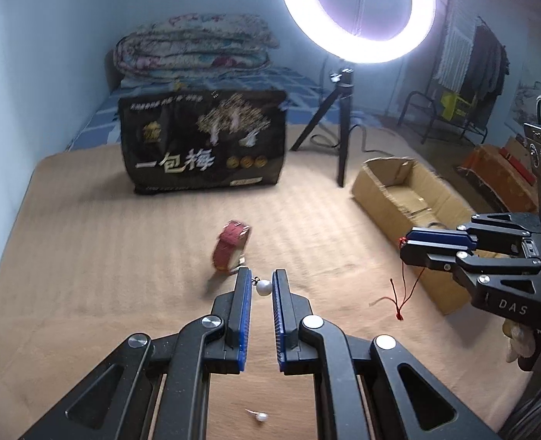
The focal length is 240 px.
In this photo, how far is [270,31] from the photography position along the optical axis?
32.01 inches

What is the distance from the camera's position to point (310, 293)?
9.91 inches

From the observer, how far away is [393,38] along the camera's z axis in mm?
265

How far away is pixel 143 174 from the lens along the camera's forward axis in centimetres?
30.0

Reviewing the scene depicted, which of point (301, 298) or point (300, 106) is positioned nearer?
point (301, 298)

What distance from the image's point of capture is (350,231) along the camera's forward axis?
328 millimetres

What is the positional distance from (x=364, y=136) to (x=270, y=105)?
0.402 metres

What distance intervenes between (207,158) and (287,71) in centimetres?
123.3

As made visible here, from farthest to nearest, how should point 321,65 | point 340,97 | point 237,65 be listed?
point 321,65 → point 237,65 → point 340,97

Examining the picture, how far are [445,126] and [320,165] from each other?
268.9cm

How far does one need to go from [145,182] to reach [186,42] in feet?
2.722

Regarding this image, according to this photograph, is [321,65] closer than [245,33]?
No

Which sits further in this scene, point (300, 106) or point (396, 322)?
point (300, 106)

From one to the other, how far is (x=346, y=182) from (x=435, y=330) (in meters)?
0.296

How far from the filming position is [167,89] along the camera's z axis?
743mm

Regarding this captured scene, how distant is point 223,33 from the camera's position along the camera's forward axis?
0.759m

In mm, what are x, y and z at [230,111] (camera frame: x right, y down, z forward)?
(-52, -143, 289)

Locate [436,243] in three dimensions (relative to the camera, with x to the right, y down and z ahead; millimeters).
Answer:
(126, 18, 148)

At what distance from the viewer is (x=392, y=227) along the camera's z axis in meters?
0.305

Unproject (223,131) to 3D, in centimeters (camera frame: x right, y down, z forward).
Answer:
(-6.4, -12.2, 30.6)

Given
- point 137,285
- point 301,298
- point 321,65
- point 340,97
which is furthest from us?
point 321,65

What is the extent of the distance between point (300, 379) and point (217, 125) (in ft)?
1.037

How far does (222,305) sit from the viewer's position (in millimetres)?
92
